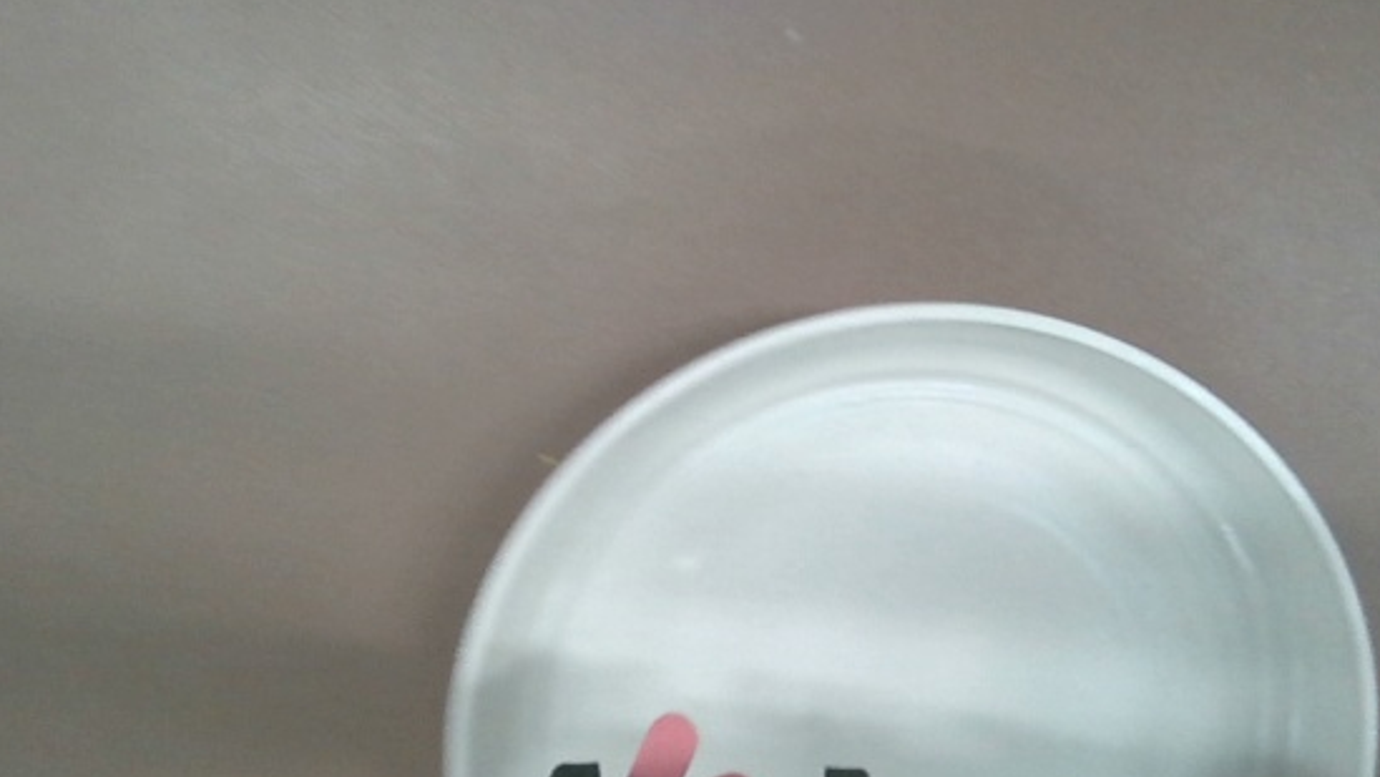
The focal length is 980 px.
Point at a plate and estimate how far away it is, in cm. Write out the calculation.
Location: (956, 549)
Opposite edges: (449, 731), (1364, 628)
Apparent span = sqrt((1364 - 449)**2 + (731 - 628)**2) = 921 px
Real span ~ 19.4 cm
Distance = focal length * real span / apparent span = 980 * 19.4 / 921 = 20.6 cm
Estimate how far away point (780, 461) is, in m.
0.214
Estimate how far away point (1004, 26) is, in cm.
21.1
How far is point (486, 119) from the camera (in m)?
0.211
